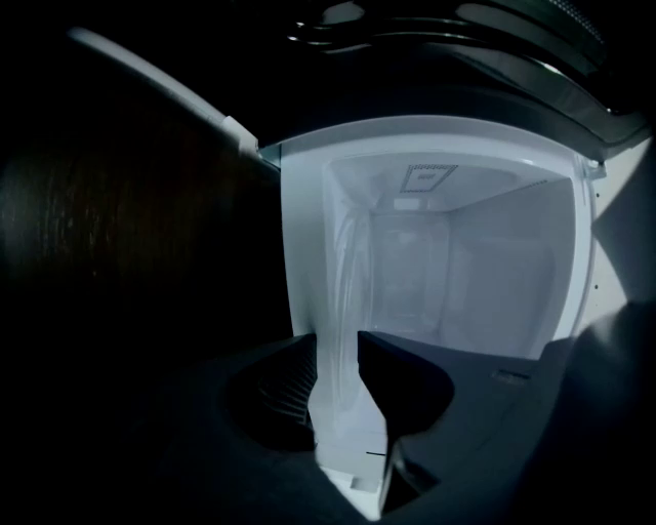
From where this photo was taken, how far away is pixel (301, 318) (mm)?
117mm
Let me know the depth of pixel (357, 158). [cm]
8.0cm
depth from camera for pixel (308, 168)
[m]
0.086m
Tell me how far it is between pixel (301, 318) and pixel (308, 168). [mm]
107mm
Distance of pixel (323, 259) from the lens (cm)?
10.3cm
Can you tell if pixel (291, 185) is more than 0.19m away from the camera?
no
